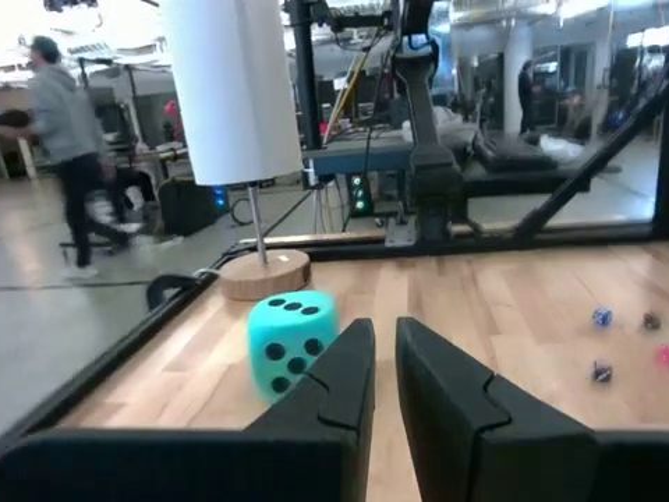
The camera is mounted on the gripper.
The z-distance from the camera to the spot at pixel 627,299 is 522 millimeters.
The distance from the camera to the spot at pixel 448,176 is 707 millimeters.
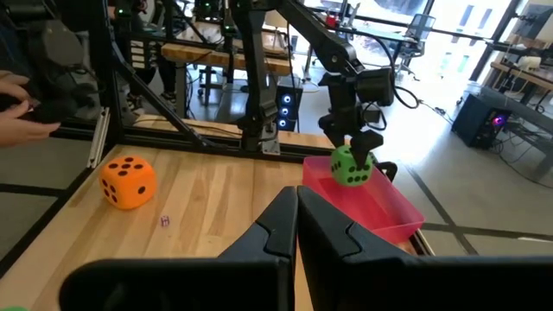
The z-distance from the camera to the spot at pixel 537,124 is 2661 millimeters.
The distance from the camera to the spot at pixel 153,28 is 1757 millimeters.
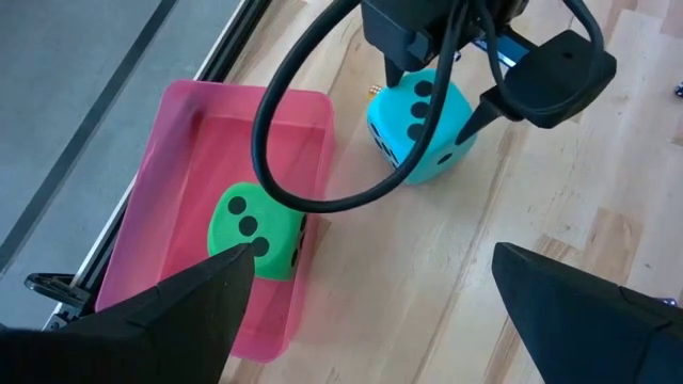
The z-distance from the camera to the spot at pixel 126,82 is 1554 millimeters.
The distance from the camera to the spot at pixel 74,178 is 1466 millimeters.
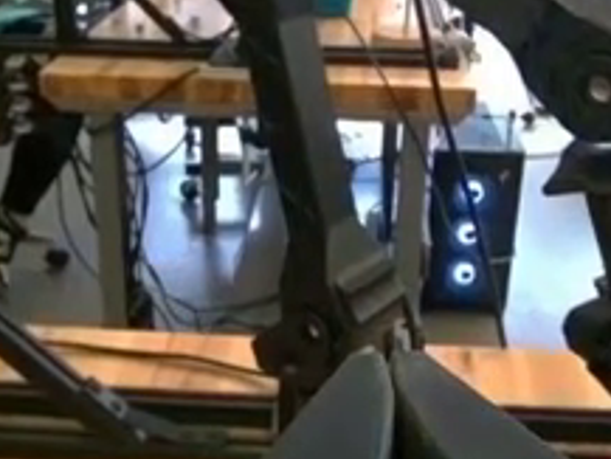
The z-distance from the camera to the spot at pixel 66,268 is 2695 millimeters.
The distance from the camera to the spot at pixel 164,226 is 2972 millimeters.
